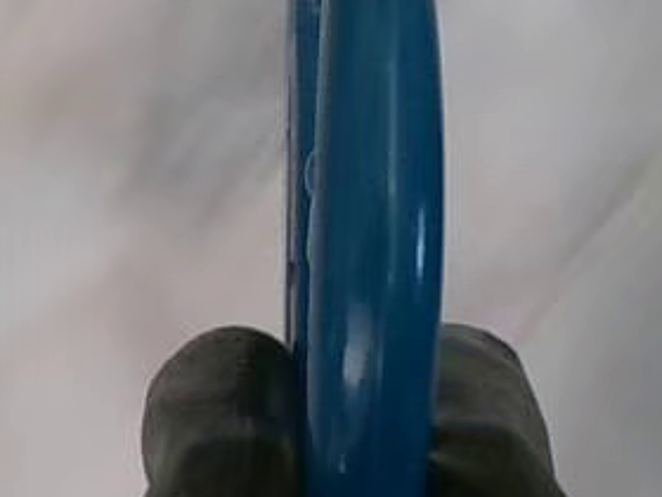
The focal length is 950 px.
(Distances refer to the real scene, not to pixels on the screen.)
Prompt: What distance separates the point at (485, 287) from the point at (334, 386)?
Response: ~22.4 inches.

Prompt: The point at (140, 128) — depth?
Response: ~24.7 inches.

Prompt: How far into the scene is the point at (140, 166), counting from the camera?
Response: ~24.5 inches.

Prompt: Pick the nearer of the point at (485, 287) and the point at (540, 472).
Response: The point at (540, 472).

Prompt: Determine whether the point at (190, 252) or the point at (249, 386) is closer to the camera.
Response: The point at (249, 386).

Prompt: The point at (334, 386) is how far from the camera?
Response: ~2.5 inches.

